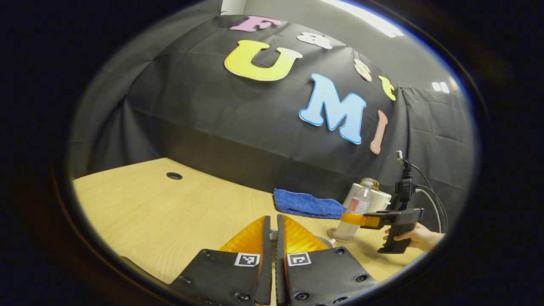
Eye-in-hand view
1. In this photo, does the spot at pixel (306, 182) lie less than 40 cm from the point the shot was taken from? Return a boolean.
false
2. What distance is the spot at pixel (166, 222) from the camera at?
16.5 cm
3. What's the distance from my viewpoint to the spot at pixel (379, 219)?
19.8 cm
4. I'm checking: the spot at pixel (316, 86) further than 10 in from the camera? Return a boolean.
true
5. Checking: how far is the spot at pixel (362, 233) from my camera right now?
32.9 cm
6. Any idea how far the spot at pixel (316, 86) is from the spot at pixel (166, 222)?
77.6 cm
